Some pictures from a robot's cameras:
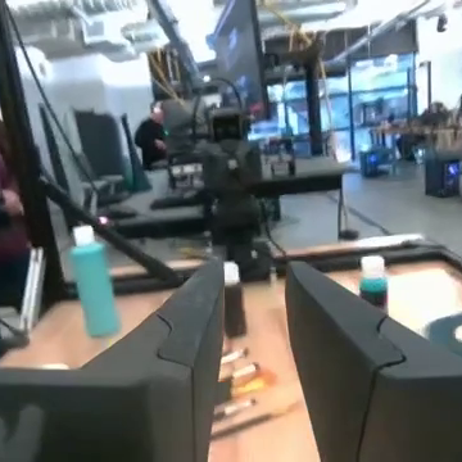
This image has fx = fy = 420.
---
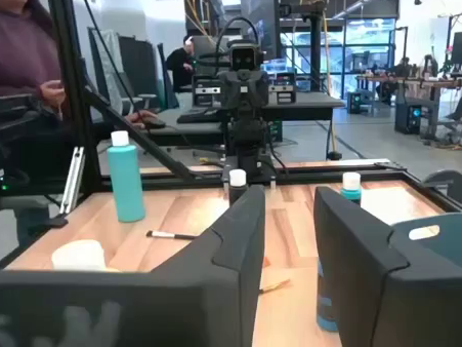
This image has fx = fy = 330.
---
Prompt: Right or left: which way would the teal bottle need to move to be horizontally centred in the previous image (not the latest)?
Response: Right.

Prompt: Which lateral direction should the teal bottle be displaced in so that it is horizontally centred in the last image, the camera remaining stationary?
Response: Right.

